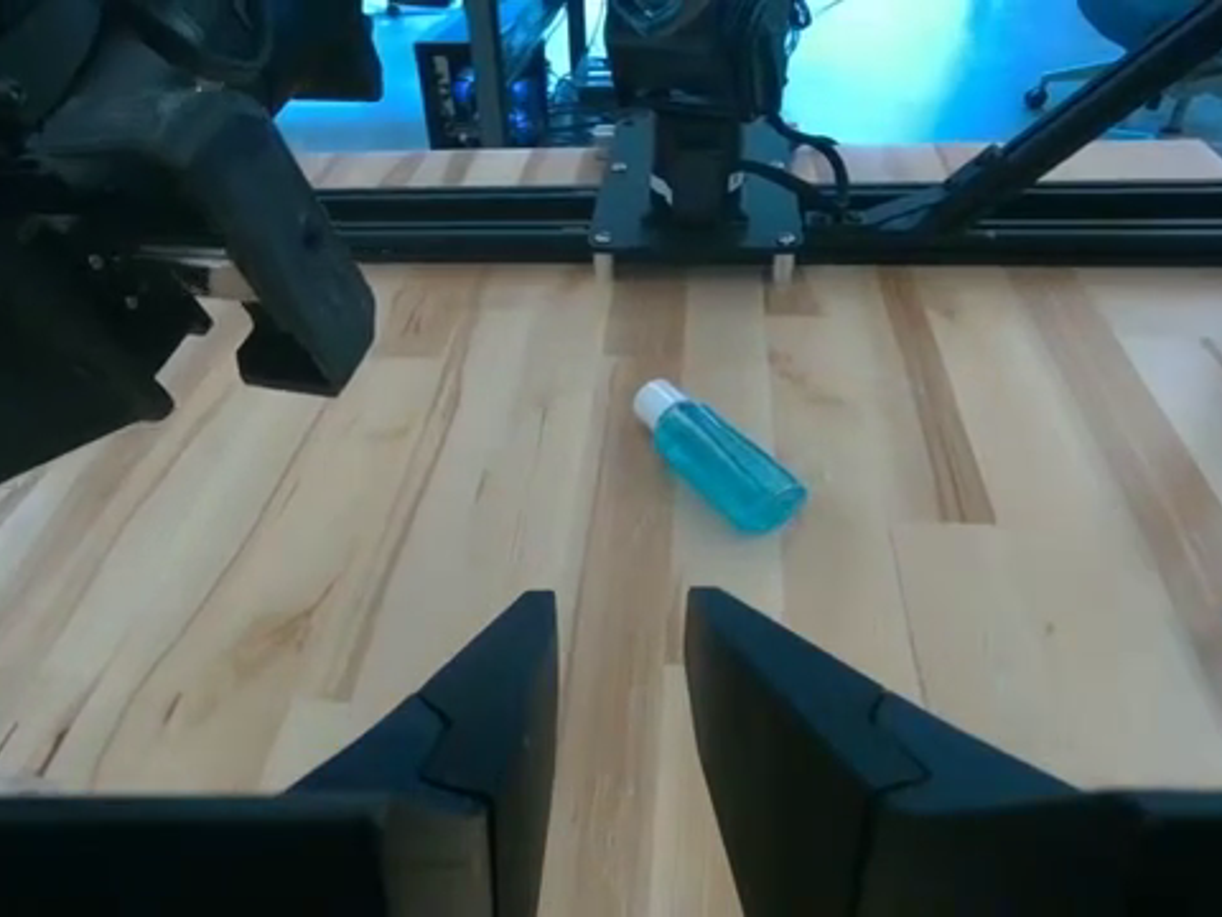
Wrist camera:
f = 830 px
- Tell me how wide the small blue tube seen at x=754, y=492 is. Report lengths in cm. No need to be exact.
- ~3 cm.
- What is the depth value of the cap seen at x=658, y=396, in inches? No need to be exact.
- ~15 in.
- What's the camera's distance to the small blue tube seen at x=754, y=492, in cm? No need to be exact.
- ~33 cm.
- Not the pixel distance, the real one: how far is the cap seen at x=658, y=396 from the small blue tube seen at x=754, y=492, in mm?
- ~71 mm.
